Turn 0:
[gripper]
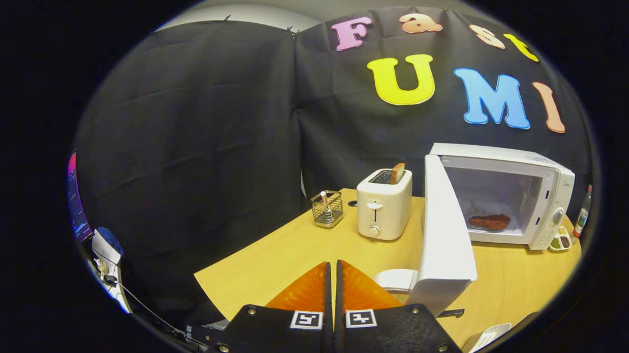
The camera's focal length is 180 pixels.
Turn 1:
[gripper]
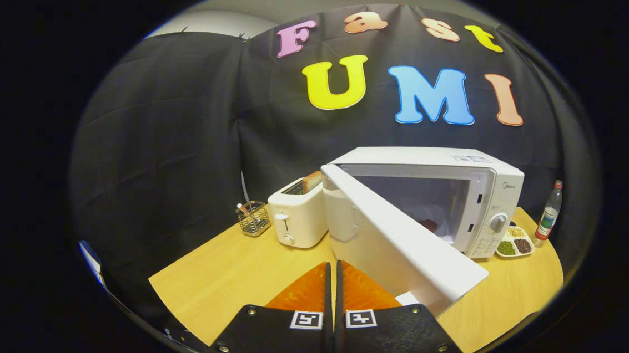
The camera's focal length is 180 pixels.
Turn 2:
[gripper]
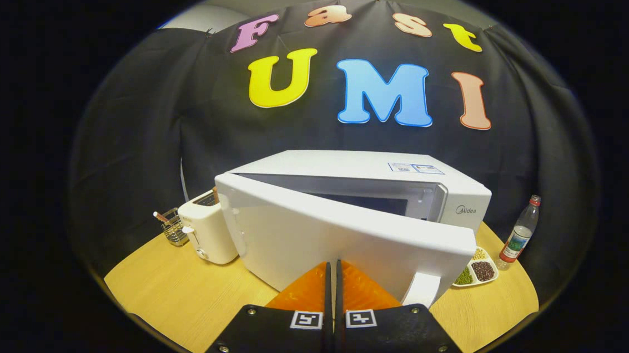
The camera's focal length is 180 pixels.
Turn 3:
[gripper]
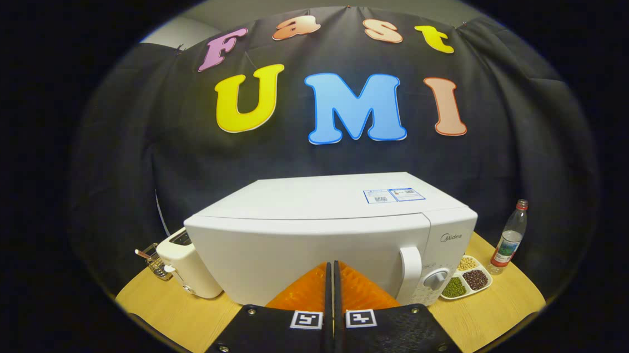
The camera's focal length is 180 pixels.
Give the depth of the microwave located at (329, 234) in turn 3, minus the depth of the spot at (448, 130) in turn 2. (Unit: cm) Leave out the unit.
-34.9
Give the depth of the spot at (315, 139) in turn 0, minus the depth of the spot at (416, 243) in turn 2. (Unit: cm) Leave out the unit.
87.8
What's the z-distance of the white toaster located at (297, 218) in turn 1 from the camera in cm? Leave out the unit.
42.6
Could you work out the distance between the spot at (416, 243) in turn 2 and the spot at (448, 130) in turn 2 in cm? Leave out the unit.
64.1
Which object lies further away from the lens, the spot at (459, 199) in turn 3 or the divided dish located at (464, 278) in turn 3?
spot at (459, 199) in turn 3
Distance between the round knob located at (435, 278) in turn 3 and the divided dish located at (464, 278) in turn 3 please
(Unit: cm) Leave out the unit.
21.7
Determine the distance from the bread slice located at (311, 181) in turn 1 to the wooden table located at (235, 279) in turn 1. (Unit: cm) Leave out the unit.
37.0
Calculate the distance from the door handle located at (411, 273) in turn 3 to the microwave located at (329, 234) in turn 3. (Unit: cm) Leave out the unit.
9.4
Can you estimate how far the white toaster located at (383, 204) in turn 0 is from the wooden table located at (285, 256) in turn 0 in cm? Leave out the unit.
29.4
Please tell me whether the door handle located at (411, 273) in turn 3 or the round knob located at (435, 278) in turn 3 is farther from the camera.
round knob
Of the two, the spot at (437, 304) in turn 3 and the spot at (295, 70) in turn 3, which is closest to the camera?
spot at (437, 304) in turn 3
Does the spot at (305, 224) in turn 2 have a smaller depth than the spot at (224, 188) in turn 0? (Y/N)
Y
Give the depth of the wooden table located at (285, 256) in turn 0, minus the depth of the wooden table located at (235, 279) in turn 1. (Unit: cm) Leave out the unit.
7.9
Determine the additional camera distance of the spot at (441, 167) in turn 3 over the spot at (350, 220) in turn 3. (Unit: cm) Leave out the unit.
38.3
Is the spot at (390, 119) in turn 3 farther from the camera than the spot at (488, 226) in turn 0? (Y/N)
Y
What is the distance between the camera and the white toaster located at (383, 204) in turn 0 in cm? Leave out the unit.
39.0
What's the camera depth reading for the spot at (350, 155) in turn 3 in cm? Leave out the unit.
61.7
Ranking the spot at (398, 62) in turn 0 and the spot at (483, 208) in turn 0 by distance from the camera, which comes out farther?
spot at (398, 62) in turn 0
